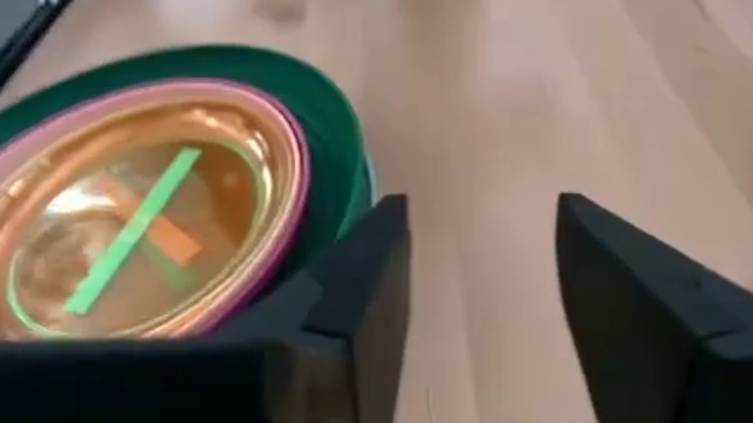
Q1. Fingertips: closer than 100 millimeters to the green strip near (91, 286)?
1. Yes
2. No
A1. 2

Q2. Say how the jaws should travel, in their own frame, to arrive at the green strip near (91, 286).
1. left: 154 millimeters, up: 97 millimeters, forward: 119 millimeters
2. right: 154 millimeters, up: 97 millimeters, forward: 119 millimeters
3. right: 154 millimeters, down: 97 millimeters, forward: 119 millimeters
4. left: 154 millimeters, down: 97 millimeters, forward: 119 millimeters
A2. 4

